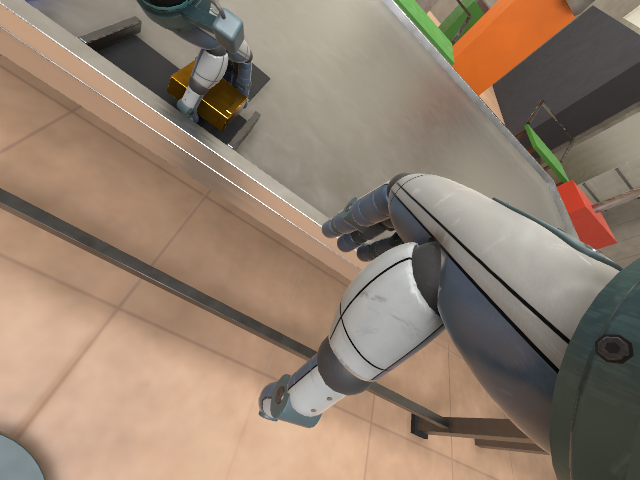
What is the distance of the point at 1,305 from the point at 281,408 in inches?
45.94

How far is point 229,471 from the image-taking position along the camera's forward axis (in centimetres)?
97.1

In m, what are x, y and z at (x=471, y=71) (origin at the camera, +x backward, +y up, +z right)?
(-3.615, 2.137, 1.922)

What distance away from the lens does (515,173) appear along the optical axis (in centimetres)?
137.7

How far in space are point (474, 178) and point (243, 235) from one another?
1.014 m

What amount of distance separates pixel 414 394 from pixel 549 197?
1.341m

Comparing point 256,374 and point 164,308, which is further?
point 256,374

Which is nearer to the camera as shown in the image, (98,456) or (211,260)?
(98,456)

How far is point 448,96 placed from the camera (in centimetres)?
126.3

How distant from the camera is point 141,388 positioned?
3.054ft

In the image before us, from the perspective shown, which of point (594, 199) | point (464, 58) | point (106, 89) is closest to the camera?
point (106, 89)

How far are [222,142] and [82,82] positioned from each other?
0.163 metres

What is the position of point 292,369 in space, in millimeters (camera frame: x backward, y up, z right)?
(-1249, -568, -121)

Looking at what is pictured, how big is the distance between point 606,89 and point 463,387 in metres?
6.450

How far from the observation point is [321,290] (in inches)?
60.02

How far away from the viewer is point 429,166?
809 millimetres

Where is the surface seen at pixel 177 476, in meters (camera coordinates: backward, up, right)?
(-0.891, -0.740, -0.446)

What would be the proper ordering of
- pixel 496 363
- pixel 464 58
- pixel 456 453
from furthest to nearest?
pixel 464 58, pixel 456 453, pixel 496 363

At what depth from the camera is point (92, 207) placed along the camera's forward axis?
3.510 ft

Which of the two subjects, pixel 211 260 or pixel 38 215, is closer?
pixel 38 215

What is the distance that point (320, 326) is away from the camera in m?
1.425

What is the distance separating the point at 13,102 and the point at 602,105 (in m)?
7.922

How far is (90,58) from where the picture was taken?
0.315 m
